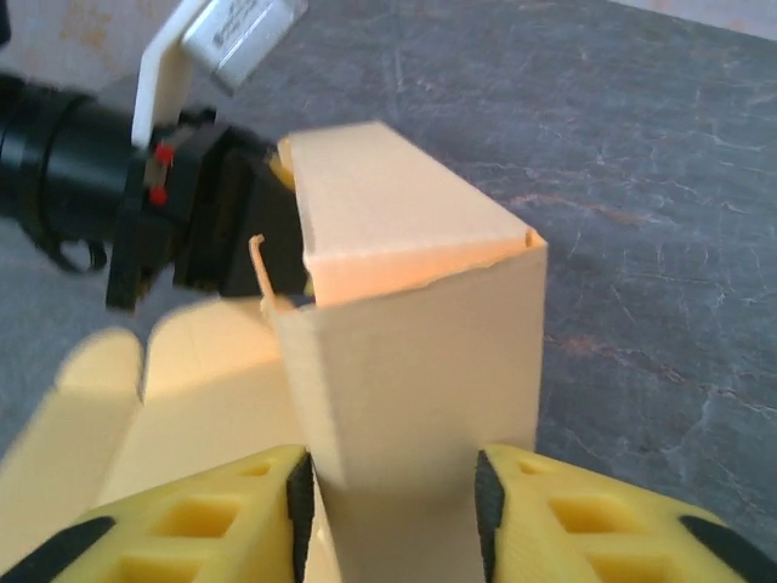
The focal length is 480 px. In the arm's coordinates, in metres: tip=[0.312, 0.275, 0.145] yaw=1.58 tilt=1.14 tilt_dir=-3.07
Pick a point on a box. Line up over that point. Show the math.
Box: at (413, 316)
Going straight down, the gripper lands at: (395, 466)
Offset right in the picture ≈ 0.007 m
Offset up in the picture ≈ 0.012 m
Picture right, in the arm's axes = (cos(yaw), sin(yaw)) = (cos(1.58), sin(1.58)) = (-0.009, 1.000)
Picture up, in the arm's axes = (-sin(yaw), cos(yaw)) = (-1.000, -0.009)
Move = offset right × picture right + offset up × picture up = 0.007 × (-0.009, 1.000) + 0.012 × (-1.000, -0.009) = (-0.012, 0.007) m
Goal = tip + move = (0.312, 0.275) + (-0.012, 0.007) = (0.300, 0.282) m
Distance to move = √((-0.012)² + 0.007²) = 0.014 m
Lined up to begin with (within 0.02 m)? 0.014 < 0.02, so yes
